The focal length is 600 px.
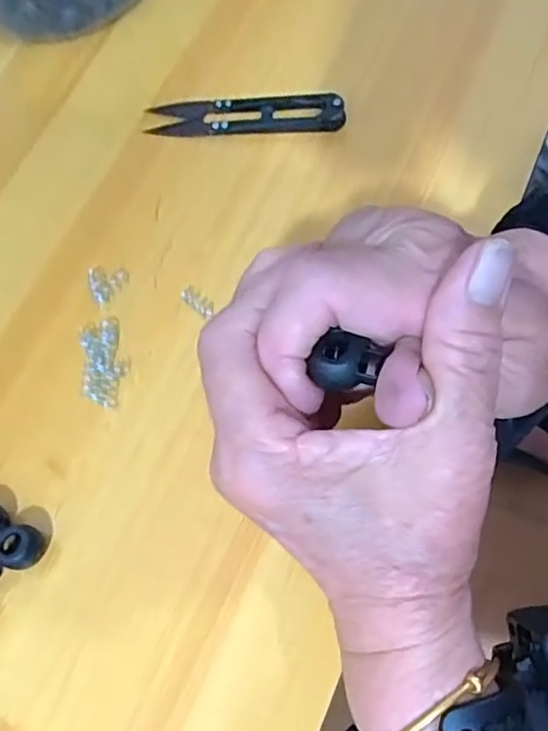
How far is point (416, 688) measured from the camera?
150 millimetres

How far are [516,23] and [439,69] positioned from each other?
1.84 inches

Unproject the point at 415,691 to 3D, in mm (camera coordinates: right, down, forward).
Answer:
(40, 93, 150)

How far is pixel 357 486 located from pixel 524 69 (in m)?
0.272

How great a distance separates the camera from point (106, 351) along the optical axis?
0.286m

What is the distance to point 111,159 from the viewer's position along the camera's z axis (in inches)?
13.64

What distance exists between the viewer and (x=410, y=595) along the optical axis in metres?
0.150

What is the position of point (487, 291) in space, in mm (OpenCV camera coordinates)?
(51, -15, 139)

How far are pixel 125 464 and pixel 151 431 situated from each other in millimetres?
18

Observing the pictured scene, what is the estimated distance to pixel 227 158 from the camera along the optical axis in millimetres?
334

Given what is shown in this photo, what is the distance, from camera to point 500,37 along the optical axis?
1.119 feet

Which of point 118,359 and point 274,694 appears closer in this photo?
point 274,694

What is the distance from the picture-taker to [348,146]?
32.6 cm

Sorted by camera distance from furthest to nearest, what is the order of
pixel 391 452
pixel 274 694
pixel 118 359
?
pixel 118 359
pixel 274 694
pixel 391 452

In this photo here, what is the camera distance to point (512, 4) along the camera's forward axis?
1.158 ft

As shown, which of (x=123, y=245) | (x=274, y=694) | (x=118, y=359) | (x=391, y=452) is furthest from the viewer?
(x=123, y=245)

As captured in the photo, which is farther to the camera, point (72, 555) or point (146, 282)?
point (146, 282)

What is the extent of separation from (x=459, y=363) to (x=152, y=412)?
0.162 meters

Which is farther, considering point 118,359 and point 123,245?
point 123,245

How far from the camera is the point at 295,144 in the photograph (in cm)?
33.2

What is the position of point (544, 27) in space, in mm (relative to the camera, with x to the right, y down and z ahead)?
(144, -167, 333)

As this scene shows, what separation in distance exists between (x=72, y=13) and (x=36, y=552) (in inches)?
11.12

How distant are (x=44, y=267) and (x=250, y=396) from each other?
0.194 metres
